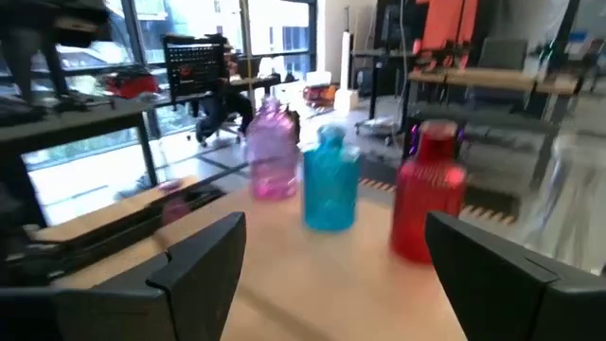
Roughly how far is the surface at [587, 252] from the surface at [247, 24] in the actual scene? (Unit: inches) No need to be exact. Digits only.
153
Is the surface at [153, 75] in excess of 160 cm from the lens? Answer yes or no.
Yes.
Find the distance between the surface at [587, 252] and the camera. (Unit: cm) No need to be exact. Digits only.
179
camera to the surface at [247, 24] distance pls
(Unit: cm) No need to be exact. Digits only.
380
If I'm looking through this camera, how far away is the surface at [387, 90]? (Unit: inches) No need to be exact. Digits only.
150
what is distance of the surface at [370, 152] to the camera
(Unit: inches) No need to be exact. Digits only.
130
